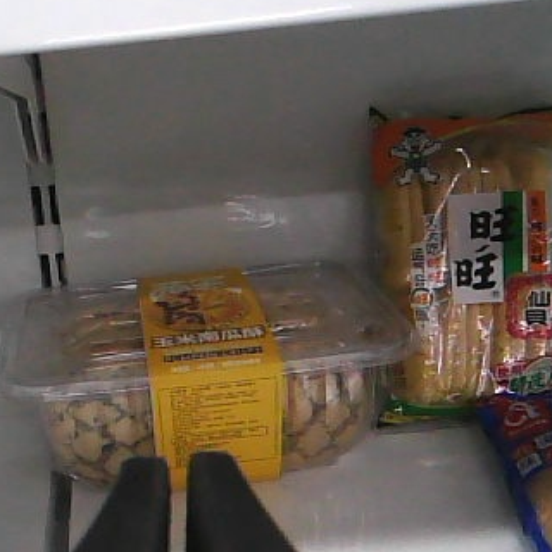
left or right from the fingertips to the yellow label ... right
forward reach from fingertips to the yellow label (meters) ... 0.331
